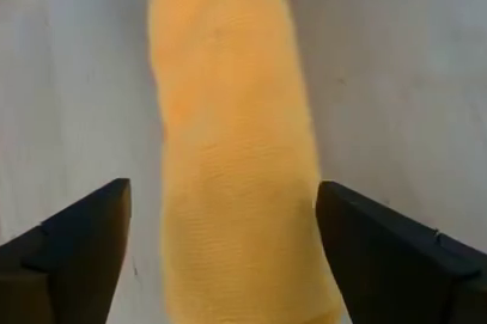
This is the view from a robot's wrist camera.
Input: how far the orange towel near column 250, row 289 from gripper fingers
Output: 2.8 centimetres.
